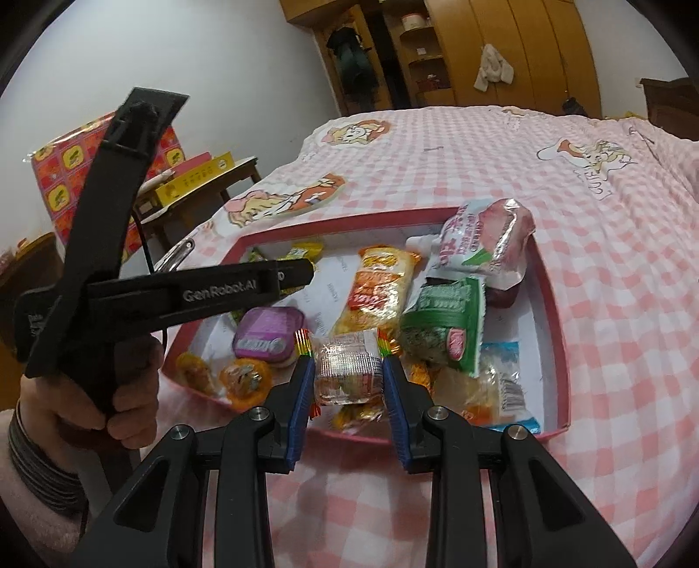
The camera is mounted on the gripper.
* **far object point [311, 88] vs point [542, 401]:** point [311, 88]
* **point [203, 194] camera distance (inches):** 41.2
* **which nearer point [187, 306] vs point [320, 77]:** point [187, 306]
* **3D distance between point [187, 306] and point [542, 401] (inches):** 6.9
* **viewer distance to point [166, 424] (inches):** 6.9
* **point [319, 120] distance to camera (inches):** 98.9
